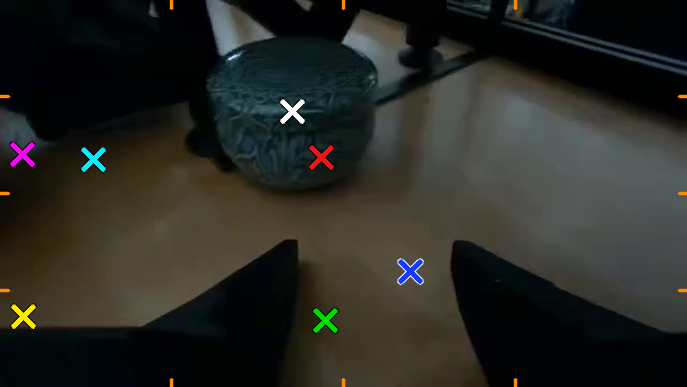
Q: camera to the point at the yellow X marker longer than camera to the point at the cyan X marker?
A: No.
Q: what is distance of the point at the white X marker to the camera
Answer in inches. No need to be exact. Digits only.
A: 4
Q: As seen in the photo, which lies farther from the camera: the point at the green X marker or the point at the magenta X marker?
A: point at the magenta X marker
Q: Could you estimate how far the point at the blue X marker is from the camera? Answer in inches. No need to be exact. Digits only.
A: 5
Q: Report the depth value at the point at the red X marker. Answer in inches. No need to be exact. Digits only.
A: 5
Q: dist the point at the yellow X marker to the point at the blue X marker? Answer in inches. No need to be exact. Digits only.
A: 5
